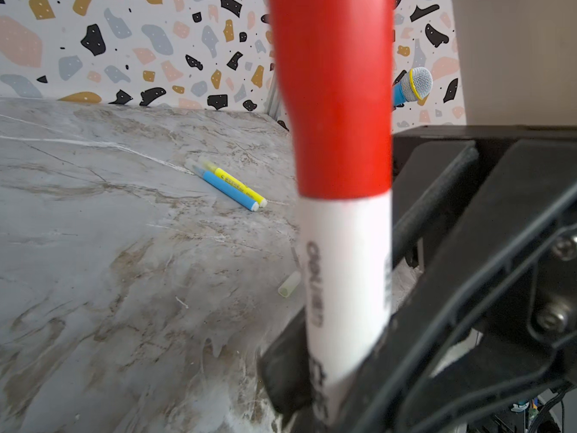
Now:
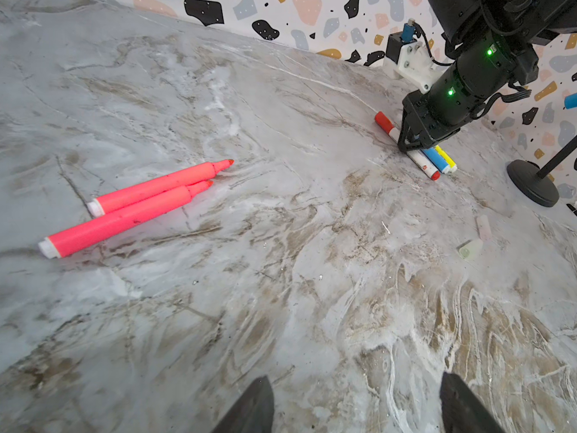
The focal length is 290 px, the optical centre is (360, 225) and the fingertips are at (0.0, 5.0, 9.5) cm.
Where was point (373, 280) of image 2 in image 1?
[168, 379]
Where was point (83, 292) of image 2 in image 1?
out of view
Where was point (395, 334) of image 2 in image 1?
[204, 432]
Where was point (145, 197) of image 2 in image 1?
out of view
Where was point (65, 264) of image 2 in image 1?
out of view
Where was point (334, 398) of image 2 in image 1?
out of view
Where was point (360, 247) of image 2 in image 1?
[144, 345]
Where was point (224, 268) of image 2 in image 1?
out of view
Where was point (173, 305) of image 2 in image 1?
out of view
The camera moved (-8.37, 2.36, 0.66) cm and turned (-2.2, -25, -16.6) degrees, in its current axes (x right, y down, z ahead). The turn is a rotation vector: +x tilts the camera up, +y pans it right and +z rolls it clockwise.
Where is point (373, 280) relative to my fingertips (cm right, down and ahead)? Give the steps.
Same point in image 1: (168, 379)
Lens distortion: small
Without the rotation = (168, 379) rotated by (2.2, 25, 16.6) degrees = (291, 306)
Disparity in x = 291 - 373 = -82 px
Pixels from centre = 291 - 360 = -69 px
Depth = (focal length · move right - pixels from centre · move ahead) / disparity = (290 · (-8.37) - (-69) · 0.66) / (-82) = (-2427.3 - (-45.54)) / (-82) = -2381.76 / (-82) = 29.0 cm
Right of the camera ≈ 1.3 cm
Down from the camera ≈ 5.2 cm
Offset = (right, down, depth) - fingertips = (1.3, 5.2, 29.0) - (0.0, 5.0, 9.5) = (1.3, 0.2, 19.5) cm
Would closing now pinch that exact spot? no
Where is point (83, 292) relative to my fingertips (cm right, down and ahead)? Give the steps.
Same point in image 1: out of view, so can't triangulate
Depth ≈ 19.3 cm
Right of the camera ≈ -18.5 cm
Down from the camera ≈ 4.1 cm
Offset = (right, down, depth) - fingertips = (-18.5, 4.1, 19.3) - (0.0, 5.0, 9.5) = (-18.5, -0.9, 9.8) cm
Would closing now pinch that exact spot? no
